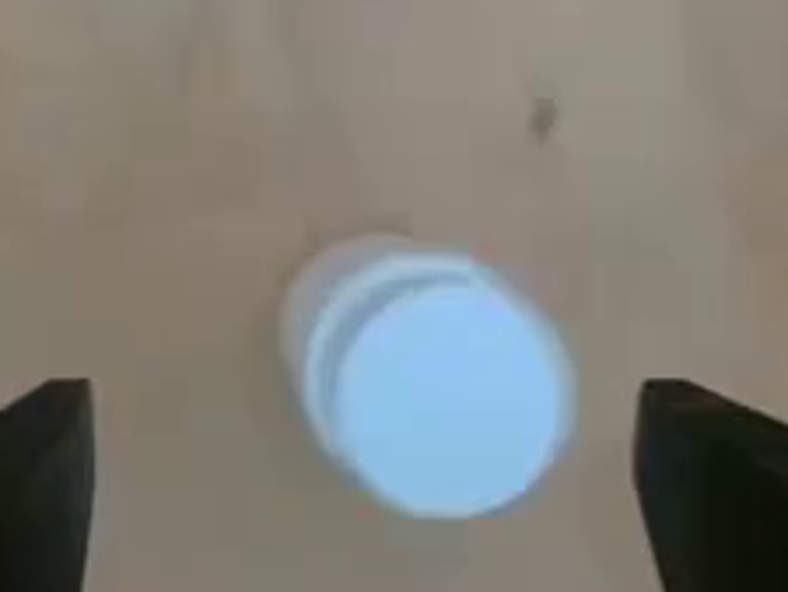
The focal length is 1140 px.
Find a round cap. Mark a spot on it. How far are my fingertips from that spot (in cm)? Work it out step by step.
Where the fingertips would meet: at (361, 424), depth: about 10.9 cm
Round cap: at (450, 366), depth: about 16.2 cm
Forward = object depth - fingertip depth = 16.2 - 10.9 = 5.3 cm
Right of the fingertips: about 1.8 cm
Down from the fingertips: about 0.1 cm
Total distance = sqrt(forward^2 + right^2 + down^2) = sqrt(5.3^2 + 1.8^2 + 0.1^2) = 5.6 cm
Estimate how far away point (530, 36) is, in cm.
23.1
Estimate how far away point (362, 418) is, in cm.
16.2
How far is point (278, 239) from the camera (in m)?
0.230
